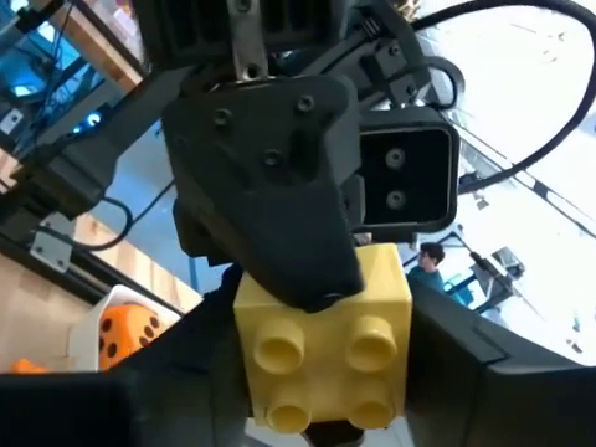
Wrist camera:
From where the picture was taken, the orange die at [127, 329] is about 46.6 centimetres away.
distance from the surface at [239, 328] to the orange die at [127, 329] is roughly 44.5 centimetres
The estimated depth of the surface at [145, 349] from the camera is 6.5 centimetres.
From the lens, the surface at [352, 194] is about 17.6 centimetres away.
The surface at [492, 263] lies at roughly 402.4 centimetres from the camera.
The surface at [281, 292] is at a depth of 7.6 centimetres.
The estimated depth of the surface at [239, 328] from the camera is 7.7 centimetres.
